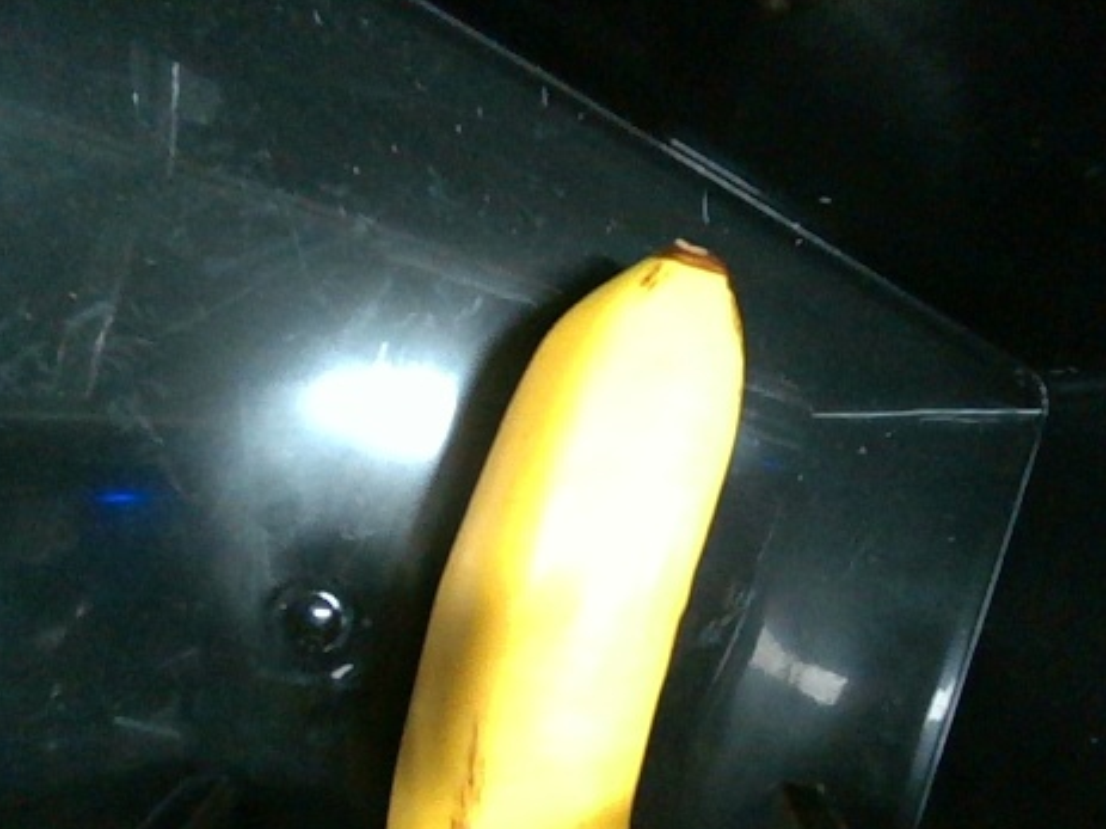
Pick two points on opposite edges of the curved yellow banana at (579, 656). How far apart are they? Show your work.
Physical size ≈ 3.8 cm
Opposite edges: (429, 634), (668, 670)
Size in the image = √((668 - 429)² + (670 - 634)²) = 242 px
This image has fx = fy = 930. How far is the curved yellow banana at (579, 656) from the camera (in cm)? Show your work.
Distance = focal length × physical size / size in the image = 930 × 3.8 / 242 = 14.6 cm
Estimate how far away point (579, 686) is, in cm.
13.7
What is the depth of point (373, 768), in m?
0.164
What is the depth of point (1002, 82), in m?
0.140
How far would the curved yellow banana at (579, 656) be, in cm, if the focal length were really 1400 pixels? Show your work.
Distance = focal length × physical size / size in the image = 1400 × 3.8 / 242 = 22.0 cm
